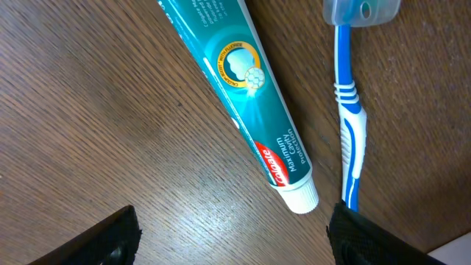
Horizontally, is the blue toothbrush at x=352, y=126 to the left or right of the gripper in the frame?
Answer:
right
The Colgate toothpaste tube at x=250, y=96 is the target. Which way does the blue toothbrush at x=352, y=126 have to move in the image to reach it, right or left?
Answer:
left
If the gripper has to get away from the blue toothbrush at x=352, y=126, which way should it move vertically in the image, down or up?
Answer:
down
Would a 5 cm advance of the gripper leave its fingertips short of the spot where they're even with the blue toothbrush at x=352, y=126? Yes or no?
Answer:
no
